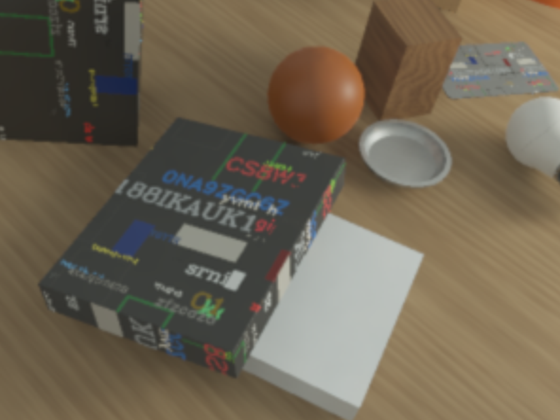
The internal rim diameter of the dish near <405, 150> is 5.0 cm.
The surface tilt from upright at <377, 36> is 0°.
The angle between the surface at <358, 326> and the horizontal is 0°.
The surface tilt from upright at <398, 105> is 0°.
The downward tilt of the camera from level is 48°.
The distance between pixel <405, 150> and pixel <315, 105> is 7.8 cm.
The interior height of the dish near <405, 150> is 0.7 cm.
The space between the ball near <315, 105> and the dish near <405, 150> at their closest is 1.0 cm.
